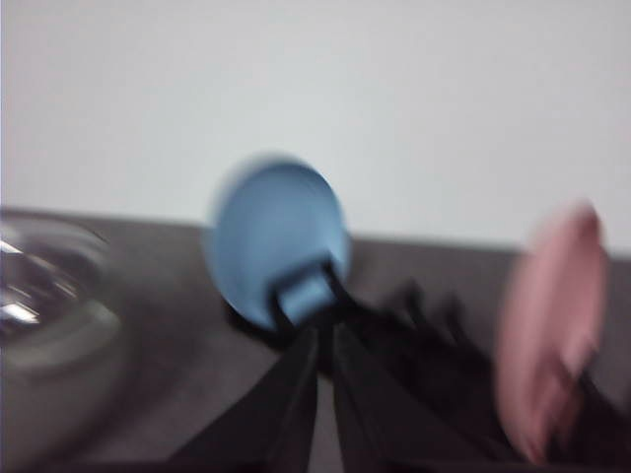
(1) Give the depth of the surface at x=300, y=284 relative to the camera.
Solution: It's roughly 20.3 in from the lens.
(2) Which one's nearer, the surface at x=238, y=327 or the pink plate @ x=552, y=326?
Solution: It's the pink plate @ x=552, y=326.
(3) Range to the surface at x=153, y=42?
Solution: Its depth is about 28.4 in.
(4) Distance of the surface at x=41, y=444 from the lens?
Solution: It's about 12.7 in away.
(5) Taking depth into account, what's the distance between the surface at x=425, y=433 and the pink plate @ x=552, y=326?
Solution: 14.0 in or so.
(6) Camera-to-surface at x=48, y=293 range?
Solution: It's about 18.2 in away.
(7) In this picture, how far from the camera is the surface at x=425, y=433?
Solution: Its depth is about 2.9 in.
